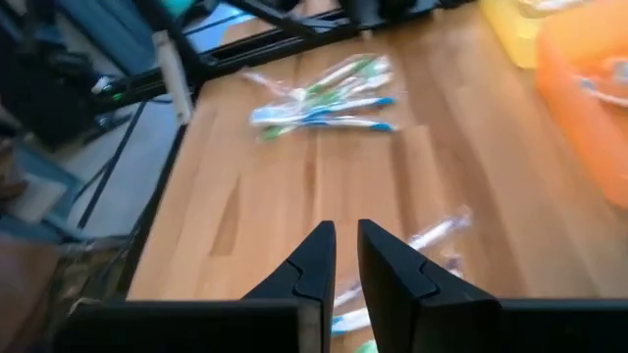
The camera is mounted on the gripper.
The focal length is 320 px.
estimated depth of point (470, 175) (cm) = 31
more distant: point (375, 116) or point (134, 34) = point (134, 34)
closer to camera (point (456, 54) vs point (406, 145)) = point (406, 145)
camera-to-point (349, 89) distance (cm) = 43
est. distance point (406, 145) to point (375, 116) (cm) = 6
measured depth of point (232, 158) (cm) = 44
